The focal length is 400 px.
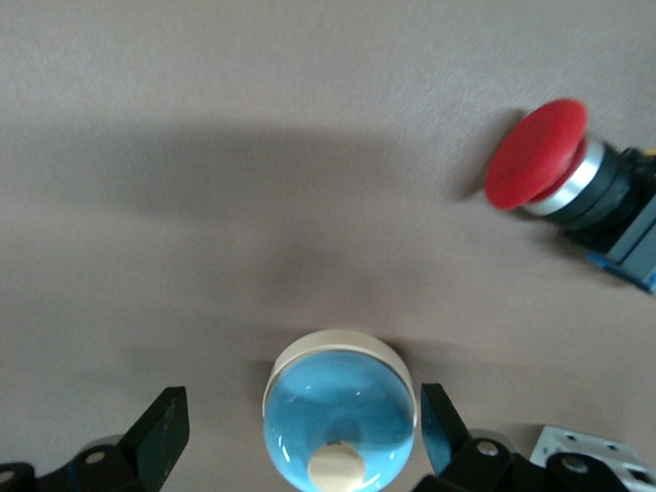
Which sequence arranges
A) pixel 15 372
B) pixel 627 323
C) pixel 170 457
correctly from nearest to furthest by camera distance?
pixel 170 457 → pixel 627 323 → pixel 15 372

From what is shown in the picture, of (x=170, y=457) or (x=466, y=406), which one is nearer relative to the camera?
(x=170, y=457)

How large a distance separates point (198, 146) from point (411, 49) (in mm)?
85

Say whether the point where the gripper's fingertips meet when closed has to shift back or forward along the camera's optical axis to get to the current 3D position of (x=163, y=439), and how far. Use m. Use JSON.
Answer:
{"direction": "back", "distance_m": 0.036}

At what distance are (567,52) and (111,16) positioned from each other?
16.0 centimetres

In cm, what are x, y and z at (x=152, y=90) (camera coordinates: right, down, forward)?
(-6.6, -5.8, 14.6)

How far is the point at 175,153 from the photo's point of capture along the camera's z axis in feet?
0.49

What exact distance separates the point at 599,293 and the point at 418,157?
3.53 inches

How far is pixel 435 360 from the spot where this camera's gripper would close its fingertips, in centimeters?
5.6

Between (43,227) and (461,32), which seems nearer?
(461,32)

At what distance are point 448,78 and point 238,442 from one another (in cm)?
17.8

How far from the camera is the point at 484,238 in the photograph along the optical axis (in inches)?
5.97

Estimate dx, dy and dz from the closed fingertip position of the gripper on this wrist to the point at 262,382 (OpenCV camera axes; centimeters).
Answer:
(-1.9, 0.0, 1.1)

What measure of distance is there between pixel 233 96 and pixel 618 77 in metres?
0.14

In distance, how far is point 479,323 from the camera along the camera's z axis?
0.16 metres

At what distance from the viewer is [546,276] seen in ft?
0.51

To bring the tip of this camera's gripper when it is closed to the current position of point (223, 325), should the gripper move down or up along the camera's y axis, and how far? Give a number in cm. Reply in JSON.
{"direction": "up", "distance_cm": 2.7}

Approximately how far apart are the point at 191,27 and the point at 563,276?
0.547ft

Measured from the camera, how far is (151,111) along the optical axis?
14.8 centimetres

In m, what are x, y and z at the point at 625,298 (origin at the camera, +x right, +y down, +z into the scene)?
(0.116, 0.020, 0.154)

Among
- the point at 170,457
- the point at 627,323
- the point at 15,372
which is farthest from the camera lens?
the point at 15,372

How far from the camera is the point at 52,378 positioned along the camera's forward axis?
181mm

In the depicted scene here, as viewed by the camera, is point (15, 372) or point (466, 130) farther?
point (15, 372)

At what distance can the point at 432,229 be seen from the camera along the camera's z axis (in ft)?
0.50

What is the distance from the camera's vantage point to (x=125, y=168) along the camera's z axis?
15.4cm

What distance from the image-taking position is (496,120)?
0.14 metres

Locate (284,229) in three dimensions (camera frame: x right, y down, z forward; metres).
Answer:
(-0.018, -0.007, 0.156)
